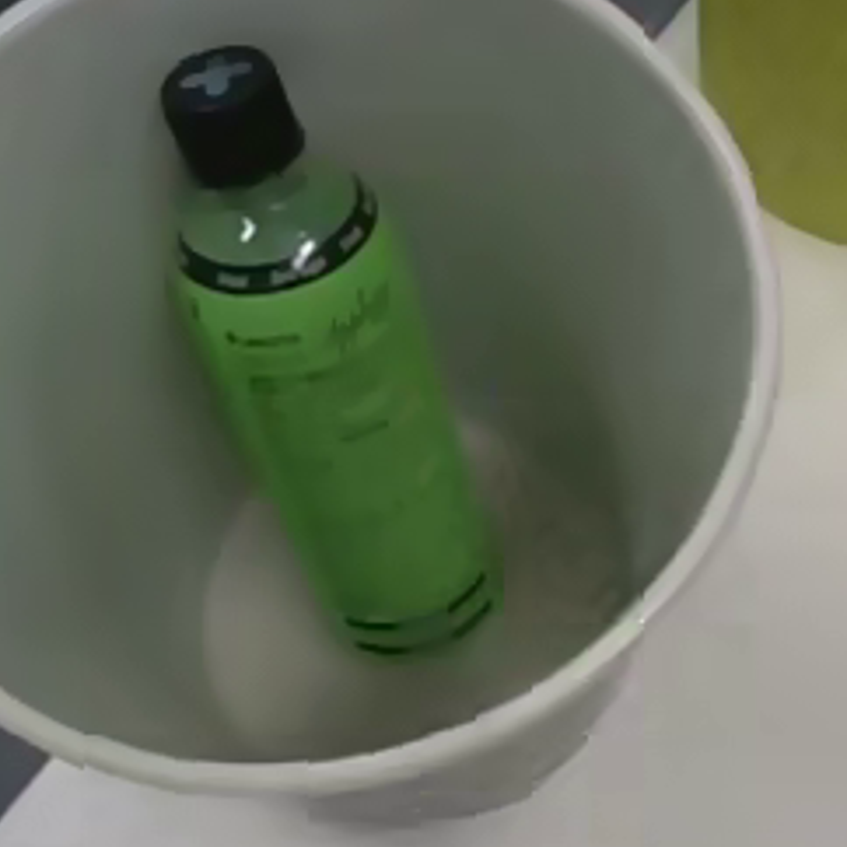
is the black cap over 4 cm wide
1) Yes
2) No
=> 2
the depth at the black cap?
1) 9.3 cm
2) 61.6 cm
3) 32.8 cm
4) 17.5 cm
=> 3
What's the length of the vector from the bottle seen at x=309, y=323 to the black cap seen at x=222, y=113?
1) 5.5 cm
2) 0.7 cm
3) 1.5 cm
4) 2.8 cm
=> 1
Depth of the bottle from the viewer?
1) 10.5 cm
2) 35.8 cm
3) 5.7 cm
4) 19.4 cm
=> 2
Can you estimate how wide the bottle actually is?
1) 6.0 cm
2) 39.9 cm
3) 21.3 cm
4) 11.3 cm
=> 1
